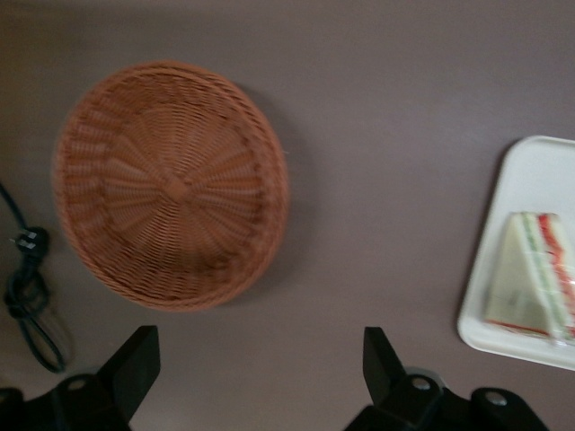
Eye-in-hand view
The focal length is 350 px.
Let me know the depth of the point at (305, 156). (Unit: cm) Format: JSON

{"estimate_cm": 42.9}

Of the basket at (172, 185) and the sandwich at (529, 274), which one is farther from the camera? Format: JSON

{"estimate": "basket"}

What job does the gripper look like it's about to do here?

It looks set up to pick up and move the sandwich, perhaps between the tray and the basket, though nothing is being held yet.

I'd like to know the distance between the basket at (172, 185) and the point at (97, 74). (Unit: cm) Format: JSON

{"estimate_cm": 17.5}

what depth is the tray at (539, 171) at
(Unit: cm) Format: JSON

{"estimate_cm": 39.7}

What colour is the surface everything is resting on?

The surface is a dull greyish brown.

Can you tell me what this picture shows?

Seen from above, a round woven basket sits on a plain surface with a coiled cord to its left, a tray holding a sandwich to its right, and two dark gripper fingers at the bottom edge.

